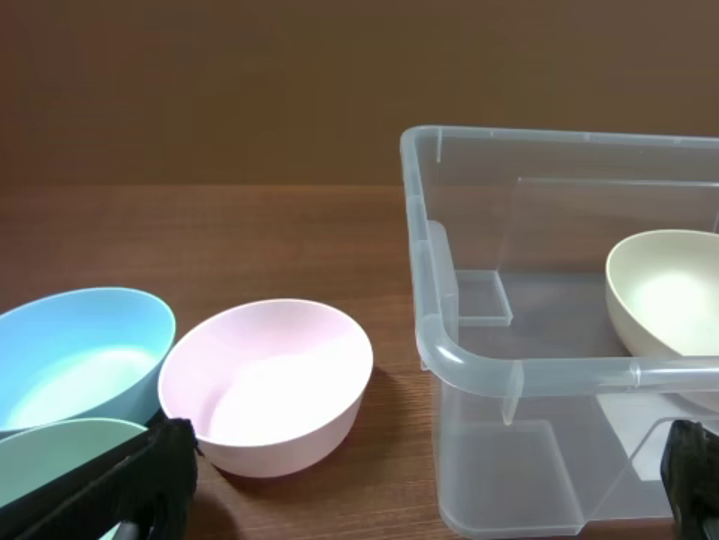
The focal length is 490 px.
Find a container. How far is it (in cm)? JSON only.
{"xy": [556, 410], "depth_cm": 18.5}
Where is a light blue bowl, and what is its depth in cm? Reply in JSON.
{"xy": [60, 360], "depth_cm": 32.7}
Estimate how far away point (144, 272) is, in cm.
43.0
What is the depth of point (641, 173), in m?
0.407
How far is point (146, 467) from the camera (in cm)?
7.9
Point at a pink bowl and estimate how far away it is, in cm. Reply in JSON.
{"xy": [267, 369], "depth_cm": 33.0}
